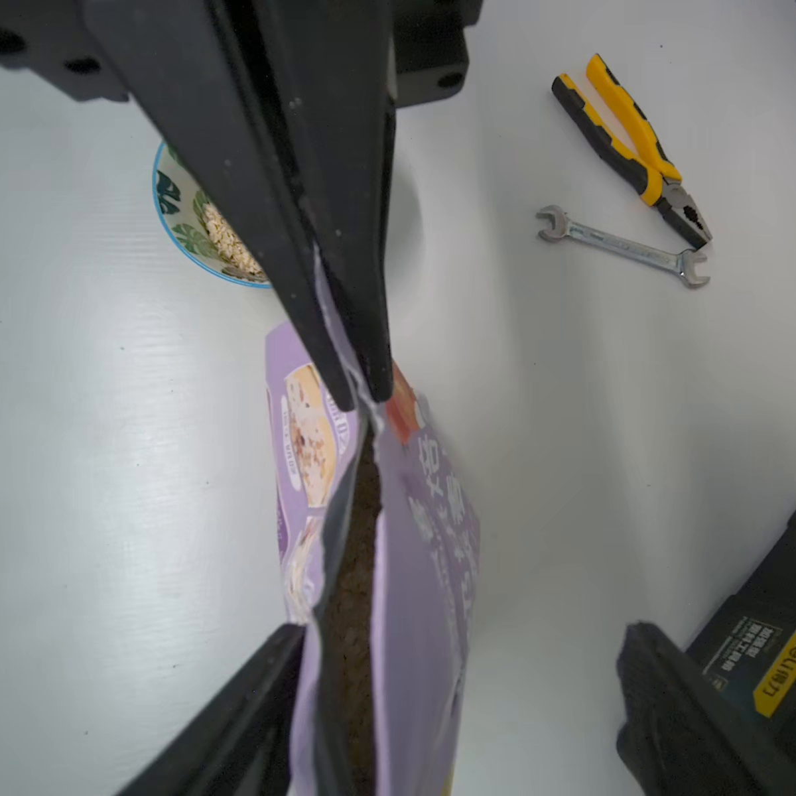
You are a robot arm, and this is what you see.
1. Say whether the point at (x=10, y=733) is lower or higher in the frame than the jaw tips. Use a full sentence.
The point at (x=10, y=733) is lower in the frame.
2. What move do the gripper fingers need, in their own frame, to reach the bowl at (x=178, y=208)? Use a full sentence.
I can touch the bowl with my fingertips by moving 0.167 m to the left, 0.061 m up and 0.210 m forward.
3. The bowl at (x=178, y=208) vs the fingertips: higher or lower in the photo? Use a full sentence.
The bowl at (x=178, y=208) is higher in the photo.
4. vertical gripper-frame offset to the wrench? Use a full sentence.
The vertical component of the wrench's offset from the gripper axis, in the wrist image, is 0.027 m up.
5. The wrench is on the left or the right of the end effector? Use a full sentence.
For alignment with the wrench, the direction of travel is right.
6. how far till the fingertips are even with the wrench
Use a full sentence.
For the fingertips to be even with the wrench, the arm must advance 0.309 m.
